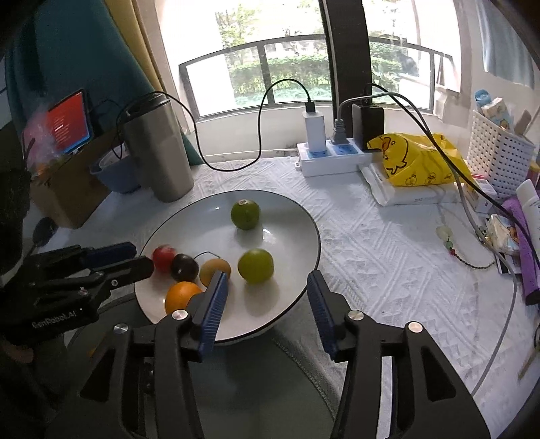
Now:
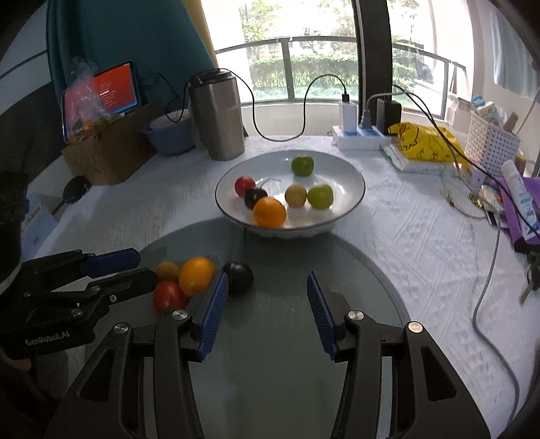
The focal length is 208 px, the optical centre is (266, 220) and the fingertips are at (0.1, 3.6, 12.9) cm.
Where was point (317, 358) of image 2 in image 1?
out of view
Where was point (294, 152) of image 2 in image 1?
[237, 193]
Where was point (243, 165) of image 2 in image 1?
[178, 216]
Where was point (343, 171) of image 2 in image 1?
[296, 221]
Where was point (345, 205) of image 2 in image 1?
[296, 276]
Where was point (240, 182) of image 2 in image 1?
[158, 254]
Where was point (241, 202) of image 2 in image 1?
[167, 276]
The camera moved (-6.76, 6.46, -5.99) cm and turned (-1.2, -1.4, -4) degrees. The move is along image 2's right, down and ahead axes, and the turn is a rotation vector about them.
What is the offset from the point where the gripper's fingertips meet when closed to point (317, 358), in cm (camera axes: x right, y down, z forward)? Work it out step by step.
Match in image 1: out of view, so can't triangulate
Depth ≈ 12.2 cm
Right of the camera ≈ 3.6 cm
Down from the camera ≈ 9.9 cm
Offset = (right, down, depth) - fingertips = (3.6, 9.9, 12.2) - (0.1, 3.6, 12.9) = (3.5, 6.3, -0.7) cm
If I closed now, would that point be between the fingertips? no
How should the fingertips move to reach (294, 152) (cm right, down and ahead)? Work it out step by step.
Match in image 1: (237, 193)
Lens distortion: small
Without the rotation = (237, 193) rotated by (1.2, 1.4, 4) degrees = (244, 187)
Shift in x = 244 - 294 = -50 px
Pixels from centre = 244 - 266 = -22 px
Depth = (focal length × move right - pixels from centre × move ahead) / shift = (208 × (-6.76) - (-22) × (-5.99)) / (-50) = (-1406.08 - 131.78) / (-50) = -1537.86 / (-50) = 30.8 cm
Right of the camera ≈ 4.3 cm
Down from the camera ≈ -10.6 cm
Offset = (right, down, depth) - fingertips = (4.3, -10.6, 30.8) - (0.1, 3.6, 12.9) = (4.2, -14.2, 17.9) cm
If I closed now, would that point be between the fingertips? no
